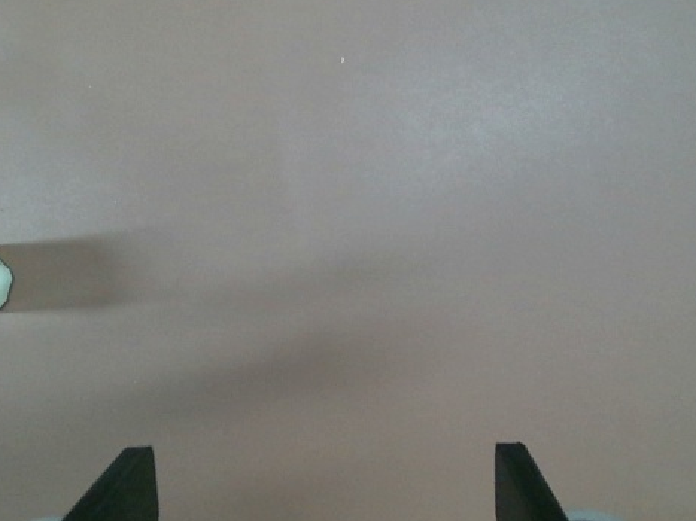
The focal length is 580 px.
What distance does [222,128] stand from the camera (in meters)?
0.589

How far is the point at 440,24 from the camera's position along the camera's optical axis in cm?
55.7

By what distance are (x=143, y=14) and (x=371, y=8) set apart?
231 millimetres

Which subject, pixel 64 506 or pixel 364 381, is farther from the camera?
pixel 64 506

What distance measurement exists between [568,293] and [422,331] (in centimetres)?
15.4

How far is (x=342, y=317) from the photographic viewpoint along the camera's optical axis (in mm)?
605

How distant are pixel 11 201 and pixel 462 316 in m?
0.492

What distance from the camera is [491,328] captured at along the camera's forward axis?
59.4 cm

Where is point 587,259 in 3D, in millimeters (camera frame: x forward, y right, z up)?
(576, 243, 1)

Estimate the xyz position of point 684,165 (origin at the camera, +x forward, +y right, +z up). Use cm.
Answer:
(55.5, 33.3, 9.4)

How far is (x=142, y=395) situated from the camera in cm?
63.5

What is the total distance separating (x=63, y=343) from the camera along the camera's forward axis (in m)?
0.634

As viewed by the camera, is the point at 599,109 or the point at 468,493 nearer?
the point at 599,109

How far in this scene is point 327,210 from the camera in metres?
0.592

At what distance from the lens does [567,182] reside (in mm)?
568

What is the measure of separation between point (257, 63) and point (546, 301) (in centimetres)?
38.0

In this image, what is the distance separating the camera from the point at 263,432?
2.065ft

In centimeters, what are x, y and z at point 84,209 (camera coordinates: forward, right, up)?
(61.2, -27.8, 5.4)

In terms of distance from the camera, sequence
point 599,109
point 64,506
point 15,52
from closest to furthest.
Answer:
1. point 599,109
2. point 15,52
3. point 64,506

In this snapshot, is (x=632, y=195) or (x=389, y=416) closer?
(x=632, y=195)

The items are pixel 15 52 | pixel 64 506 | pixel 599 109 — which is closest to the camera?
pixel 599 109

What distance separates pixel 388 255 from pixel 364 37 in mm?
219

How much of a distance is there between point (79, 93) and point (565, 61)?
493mm
